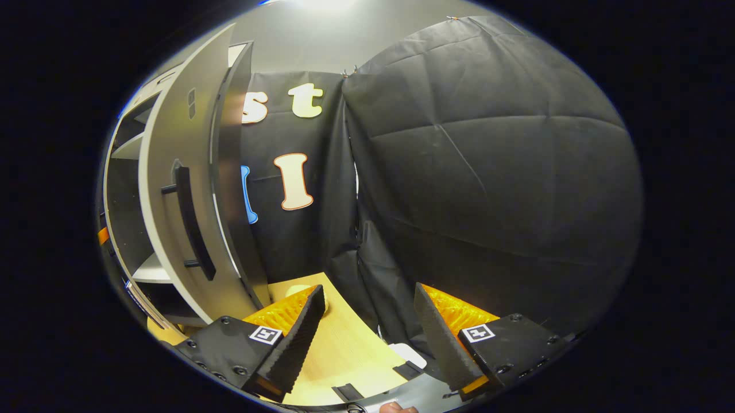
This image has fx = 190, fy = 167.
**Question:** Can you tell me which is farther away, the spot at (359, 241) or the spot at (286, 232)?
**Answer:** The spot at (359, 241).

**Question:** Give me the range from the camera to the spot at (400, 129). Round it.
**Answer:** 60cm.

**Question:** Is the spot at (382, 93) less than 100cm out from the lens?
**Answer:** Yep.

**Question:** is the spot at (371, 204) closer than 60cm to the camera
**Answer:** Nope.

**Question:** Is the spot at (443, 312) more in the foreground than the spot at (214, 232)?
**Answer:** Yep.

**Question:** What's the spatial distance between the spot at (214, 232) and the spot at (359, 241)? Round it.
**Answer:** 86cm.

